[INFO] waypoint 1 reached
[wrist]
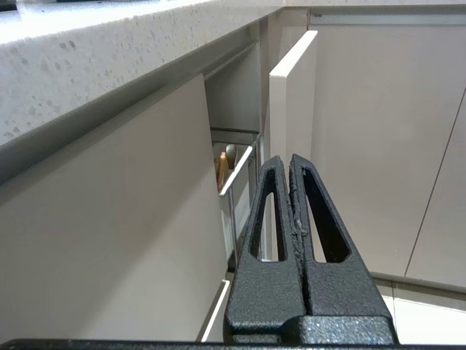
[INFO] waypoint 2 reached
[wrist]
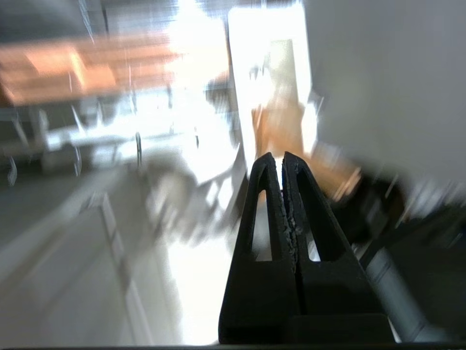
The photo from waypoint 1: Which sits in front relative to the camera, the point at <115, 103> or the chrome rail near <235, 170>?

the point at <115, 103>

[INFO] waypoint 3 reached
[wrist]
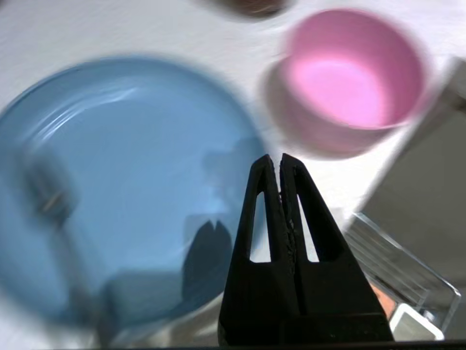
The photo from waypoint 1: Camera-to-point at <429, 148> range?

approx. 68.3 cm

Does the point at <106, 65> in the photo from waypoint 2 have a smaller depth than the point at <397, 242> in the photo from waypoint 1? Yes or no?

yes

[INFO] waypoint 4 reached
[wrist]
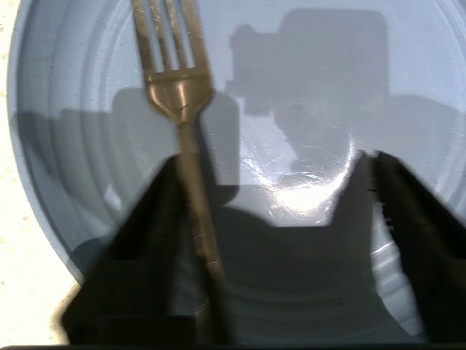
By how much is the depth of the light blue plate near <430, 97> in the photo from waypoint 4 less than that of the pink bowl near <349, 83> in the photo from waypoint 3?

15.2 cm

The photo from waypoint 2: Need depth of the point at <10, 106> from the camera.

approx. 34.4 cm

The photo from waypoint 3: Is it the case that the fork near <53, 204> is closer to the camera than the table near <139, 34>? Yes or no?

yes

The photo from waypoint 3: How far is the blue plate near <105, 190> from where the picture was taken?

approx. 23.9 cm

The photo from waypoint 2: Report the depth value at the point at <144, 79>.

approx. 35.3 cm

